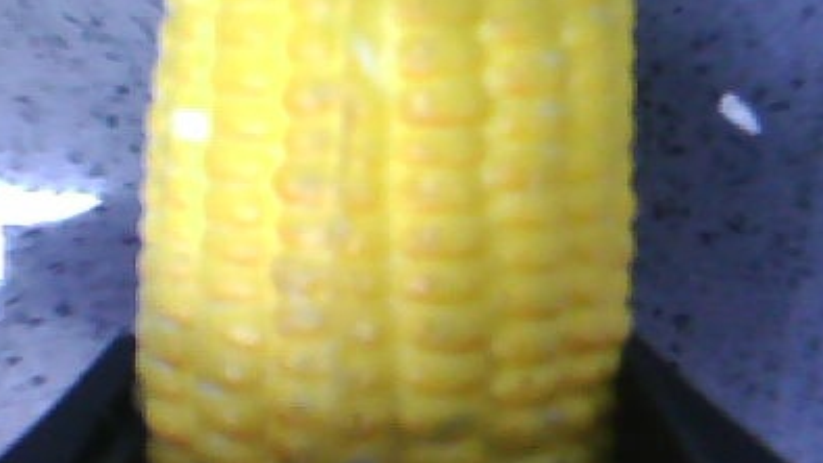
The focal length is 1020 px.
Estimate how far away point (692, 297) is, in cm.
16.1
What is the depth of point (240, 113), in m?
0.084
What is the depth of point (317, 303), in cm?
8.1
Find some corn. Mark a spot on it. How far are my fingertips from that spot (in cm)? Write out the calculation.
Where the fingertips would meet: at (376, 407), depth ≈ 11.7 cm
Corn: at (382, 326), depth ≈ 8.1 cm
Ahead = object depth - fingertip depth = 8.1 - 11.7 = -3.6 cm
Right of the fingertips ≈ 0.0 cm
Down from the fingertips ≈ -1.6 cm
Straight-line distance = √(ahead² + right² + down²) = √((-3.6)² + 0.0² + (-1.6)²) = 3.9 cm
